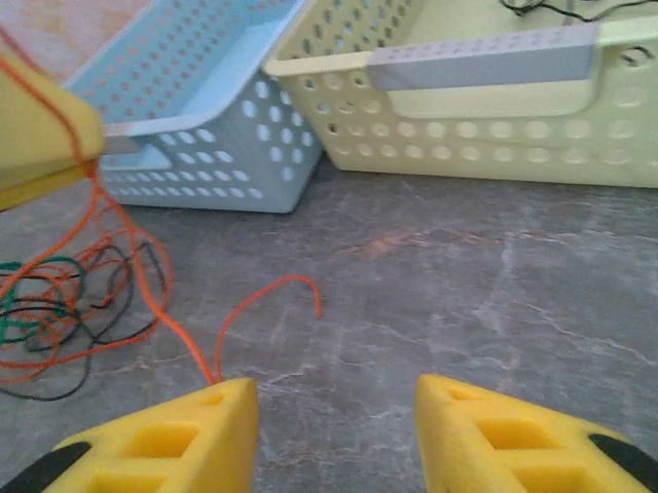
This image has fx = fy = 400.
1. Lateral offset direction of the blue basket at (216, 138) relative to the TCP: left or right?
left
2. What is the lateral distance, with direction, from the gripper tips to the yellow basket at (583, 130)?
right: 0.099 m
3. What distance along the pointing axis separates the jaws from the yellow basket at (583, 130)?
0.094 m
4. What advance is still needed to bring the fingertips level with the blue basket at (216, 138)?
0.132 m
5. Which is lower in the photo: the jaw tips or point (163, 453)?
point (163, 453)
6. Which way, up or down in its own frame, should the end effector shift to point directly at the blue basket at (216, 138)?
up
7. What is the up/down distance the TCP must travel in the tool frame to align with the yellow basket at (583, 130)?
up: 0.043 m
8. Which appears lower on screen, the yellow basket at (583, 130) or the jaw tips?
the jaw tips
